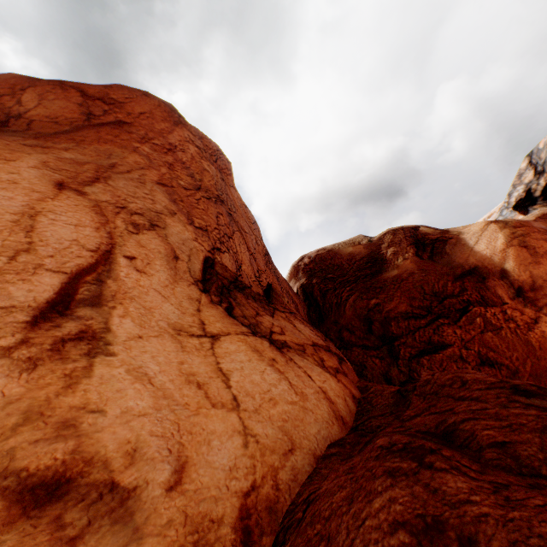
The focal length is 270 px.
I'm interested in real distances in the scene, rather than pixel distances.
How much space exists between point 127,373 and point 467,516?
413 centimetres

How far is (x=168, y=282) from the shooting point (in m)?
6.13

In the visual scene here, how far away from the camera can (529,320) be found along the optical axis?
1275 cm

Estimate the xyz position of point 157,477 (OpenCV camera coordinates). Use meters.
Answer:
(-1.42, 2.50, 3.36)

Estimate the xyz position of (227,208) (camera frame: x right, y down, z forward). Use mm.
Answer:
(-1775, -2538, 10617)

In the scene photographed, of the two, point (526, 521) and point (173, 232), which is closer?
point (526, 521)

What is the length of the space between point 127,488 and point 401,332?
14.7 m

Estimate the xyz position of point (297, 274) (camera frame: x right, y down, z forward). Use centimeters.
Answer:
(175, 10, 2038)

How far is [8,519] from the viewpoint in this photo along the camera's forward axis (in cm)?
276

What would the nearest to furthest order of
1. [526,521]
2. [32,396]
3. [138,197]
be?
[526,521] < [32,396] < [138,197]

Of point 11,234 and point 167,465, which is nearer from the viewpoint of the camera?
point 167,465

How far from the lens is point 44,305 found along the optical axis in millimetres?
4242

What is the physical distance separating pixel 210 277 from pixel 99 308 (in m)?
3.06

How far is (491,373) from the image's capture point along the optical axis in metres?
13.2

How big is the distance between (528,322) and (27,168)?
19.1m

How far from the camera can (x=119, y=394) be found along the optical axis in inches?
146

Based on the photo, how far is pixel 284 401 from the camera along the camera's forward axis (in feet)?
16.5

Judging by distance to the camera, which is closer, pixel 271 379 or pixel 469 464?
pixel 469 464

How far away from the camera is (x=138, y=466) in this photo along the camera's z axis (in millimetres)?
3324

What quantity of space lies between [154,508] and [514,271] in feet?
56.4

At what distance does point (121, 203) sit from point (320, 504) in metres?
6.92

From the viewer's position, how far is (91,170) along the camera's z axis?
707 centimetres

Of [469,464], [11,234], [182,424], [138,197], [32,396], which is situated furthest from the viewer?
[138,197]
